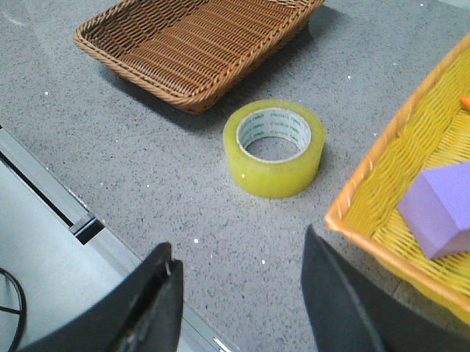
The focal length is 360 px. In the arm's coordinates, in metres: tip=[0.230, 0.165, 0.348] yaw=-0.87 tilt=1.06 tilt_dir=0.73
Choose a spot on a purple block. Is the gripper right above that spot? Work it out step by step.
Purple block: at (435, 205)
Spot straight below the gripper: below the picture
Gap right in the picture ≈ 0.157 m
Gap up in the picture ≈ 0.123 m
Picture right, in the arm's axes = (cos(yaw), sin(yaw)) = (cos(-0.87), sin(-0.87)) = (0.645, -0.764)
Picture up, in the arm's axes = (-sin(yaw), cos(yaw)) = (0.764, 0.645)
Move = gap right × picture right + gap up × picture up = 0.157 × (0.645, -0.764) + 0.123 × (0.764, 0.645) = (0.195, -0.041) m
Goal = tip + move = (0.230, 0.165) + (0.195, -0.041) = (0.425, 0.124) m
Length of the move = √(0.195² + (-0.041)²) = 0.199 m
Lined up (within 0.02 m)? 0.199 ≥ 0.02, so no
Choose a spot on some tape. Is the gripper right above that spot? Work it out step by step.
Tape: at (283, 119)
Spot straight below the gripper: below the picture
Gap right in the picture ≈ 0.046 m
Gap up in the picture ≈ 0.273 m
Picture right, in the arm's axes = (cos(yaw), sin(yaw)) = (cos(-0.87), sin(-0.87)) = (0.645, -0.764)
Picture up, in the arm's axes = (-sin(yaw), cos(yaw)) = (0.764, 0.645)
Move = gap right × picture right + gap up × picture up = 0.046 × (0.645, -0.764) + 0.273 × (0.764, 0.645) = (0.238, 0.141) m
Goal = tip + move = (0.230, 0.165) + (0.238, 0.141) = (0.468, 0.306) m
Length of the move = √(0.238² + 0.141²) = 0.277 m
Lined up (within 0.02 m)? 0.277 ≥ 0.02, so no
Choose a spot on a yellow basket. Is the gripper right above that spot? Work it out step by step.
Yellow basket: at (427, 136)
Spot straight below the gripper: below the picture
Gap right in the picture ≈ 0.202 m
Gap up in the picture ≈ 0.240 m
Picture right, in the arm's axes = (cos(yaw), sin(yaw)) = (cos(-0.87), sin(-0.87)) = (0.645, -0.764)
Picture up, in the arm's axes = (-sin(yaw), cos(yaw)) = (0.764, 0.645)
Move = gap right × picture right + gap up × picture up = 0.202 × (0.645, -0.764) + 0.240 × (0.764, 0.645) = (0.314, 0.000) m
Goal = tip + move = (0.230, 0.165) + (0.314, 0.000) = (0.544, 0.165) m
Length of the move = √(0.314² + 0.000²) = 0.314 m
Lined up (within 0.02 m)? 0.314 ≥ 0.02, so no
